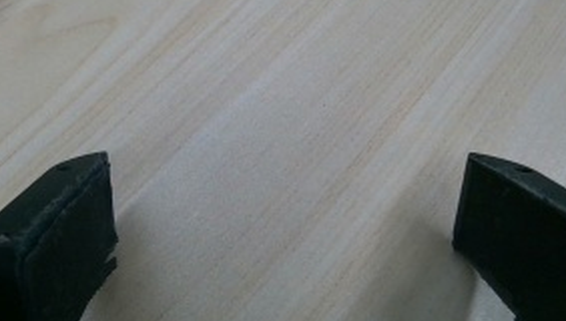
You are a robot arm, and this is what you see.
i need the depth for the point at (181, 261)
9.9 cm
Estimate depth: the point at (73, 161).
8.1 cm
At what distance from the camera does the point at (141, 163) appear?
10.9 cm
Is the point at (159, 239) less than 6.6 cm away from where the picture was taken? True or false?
false
